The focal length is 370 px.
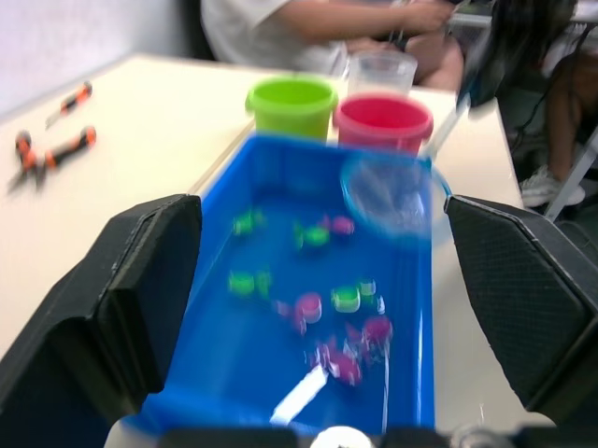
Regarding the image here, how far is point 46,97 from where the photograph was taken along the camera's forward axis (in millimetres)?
642

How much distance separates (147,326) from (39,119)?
26.31 inches

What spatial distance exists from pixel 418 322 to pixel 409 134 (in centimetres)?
21.3

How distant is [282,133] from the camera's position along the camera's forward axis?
41.4 centimetres

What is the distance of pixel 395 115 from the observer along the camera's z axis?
0.45m

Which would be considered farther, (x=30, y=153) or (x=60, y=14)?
(x=60, y=14)

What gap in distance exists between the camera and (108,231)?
0.07 meters

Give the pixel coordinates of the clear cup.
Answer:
(382, 70)

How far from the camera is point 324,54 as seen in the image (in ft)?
3.03

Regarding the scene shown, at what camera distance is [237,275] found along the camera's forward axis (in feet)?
1.04

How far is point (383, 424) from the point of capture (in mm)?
226

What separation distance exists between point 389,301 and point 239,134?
361 millimetres

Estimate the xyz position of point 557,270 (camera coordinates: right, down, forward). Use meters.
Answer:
(0.044, 0.008, 0.060)

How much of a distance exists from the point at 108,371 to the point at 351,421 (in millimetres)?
206

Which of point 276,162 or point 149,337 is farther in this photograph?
point 276,162

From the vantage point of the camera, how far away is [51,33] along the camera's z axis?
650 millimetres

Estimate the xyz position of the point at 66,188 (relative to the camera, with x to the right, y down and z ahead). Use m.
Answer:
(-0.277, -0.042, 0.442)

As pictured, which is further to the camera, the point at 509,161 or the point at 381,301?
the point at 509,161
